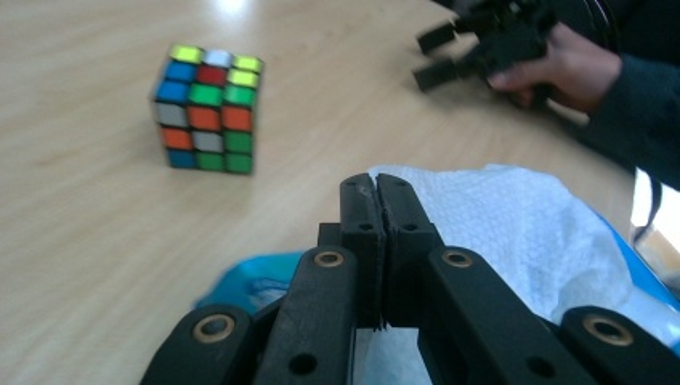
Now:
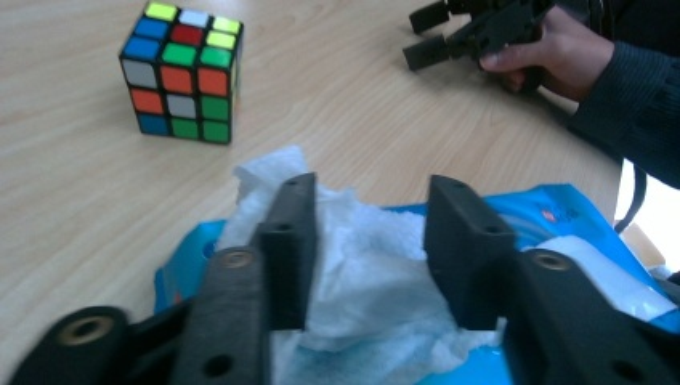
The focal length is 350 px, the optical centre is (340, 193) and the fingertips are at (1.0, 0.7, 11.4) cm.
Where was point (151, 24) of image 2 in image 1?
[179, 68]
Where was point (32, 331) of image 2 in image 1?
[81, 361]
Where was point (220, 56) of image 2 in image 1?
[242, 94]
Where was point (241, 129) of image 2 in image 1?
[261, 158]
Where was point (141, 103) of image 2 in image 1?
[171, 140]
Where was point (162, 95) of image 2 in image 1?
[190, 132]
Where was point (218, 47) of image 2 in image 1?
[241, 85]
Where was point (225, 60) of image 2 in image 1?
[247, 97]
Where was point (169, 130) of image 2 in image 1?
[195, 164]
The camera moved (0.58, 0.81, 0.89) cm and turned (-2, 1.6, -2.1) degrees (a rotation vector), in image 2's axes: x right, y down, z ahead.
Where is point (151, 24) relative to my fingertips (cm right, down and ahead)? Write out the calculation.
In image 1: (179, 68)
Lens distortion: small
With the camera's turn undone = (179, 68) rotated by (2, -1.6, 2.1) degrees = (170, 46)
Parallax in y = 46 - 24 = 22 px
Pixels from centre = 46 - 193 = -147 px
Depth = (focal length × move down - pixels from centre × move ahead) / parallax = (350 × 0.81 - (-147) × 0.89) / 22 = (283.5 - (-130.83)) / 22 = 414.33 / 22 = 18.8 cm
Right of the camera = (x - centre x) × depth / focal length = (151 - 340) × 18.8 / 350 = -10.2 cm
Down from the camera = (y - centre y) × depth / focal length = (24 - 193) × 18.8 / 350 = -9.1 cm
Offset = (right, down, depth) - fingertips = (-10.2, -9.1, 18.8) - (1.0, 0.7, 11.4) = (-11.2, -9.8, 7.4) cm
Between the fingers? no
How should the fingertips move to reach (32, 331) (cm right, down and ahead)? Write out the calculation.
In image 1: (81, 361)
Lens distortion: small
With the camera's turn undone = (81, 361) rotated by (2, -1.6, 2.1) degrees = (64, 340)
Parallax in x = 64 - 32 = 32 px
Pixels from centre = 64 - 340 = -276 px
Depth = (focal length × move right - pixels from centre × move ahead) / parallax = (350 × 0.58 - (-276) × 0.89) / 32 = (203 - (-245.64)) / 32 = 448.64 / 32 = 14.0 cm
Right of the camera = (x - centre x) × depth / focal length = (32 - 340) × 14.0 / 350 = -12.3 cm
Down from the camera = (y - centre y) × depth / focal length = (331 - 193) × 14.0 / 350 = 5.5 cm
Offset = (right, down, depth) - fingertips = (-12.3, 5.5, 14.0) - (1.0, 0.7, 11.4) = (-13.3, 4.8, 2.6) cm
Between the fingers? no
